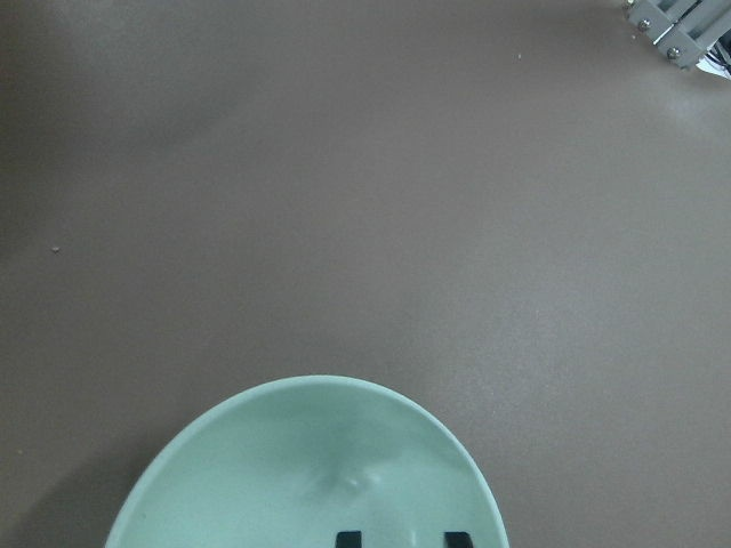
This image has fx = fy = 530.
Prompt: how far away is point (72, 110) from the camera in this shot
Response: About 26.1 cm.

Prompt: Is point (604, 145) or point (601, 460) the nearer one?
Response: Point (601, 460).

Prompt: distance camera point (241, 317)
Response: About 24.9 cm.

